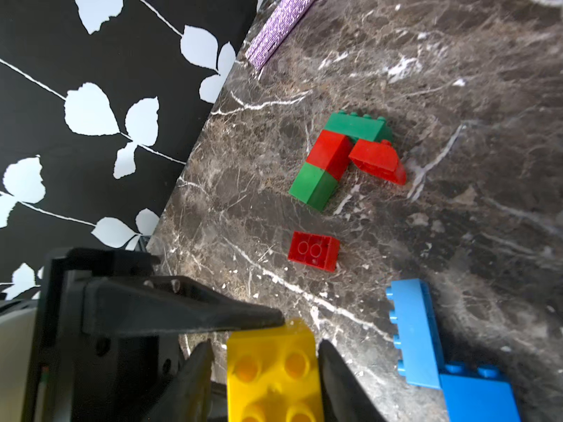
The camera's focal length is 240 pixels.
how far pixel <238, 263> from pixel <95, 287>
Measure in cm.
25.8
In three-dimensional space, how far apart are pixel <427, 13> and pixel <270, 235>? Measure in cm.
28.7
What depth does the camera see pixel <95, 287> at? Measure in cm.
9.1
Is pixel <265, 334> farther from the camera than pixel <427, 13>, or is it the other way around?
pixel <427, 13>
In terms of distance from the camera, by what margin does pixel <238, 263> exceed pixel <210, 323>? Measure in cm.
25.0
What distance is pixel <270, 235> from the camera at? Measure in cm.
32.1
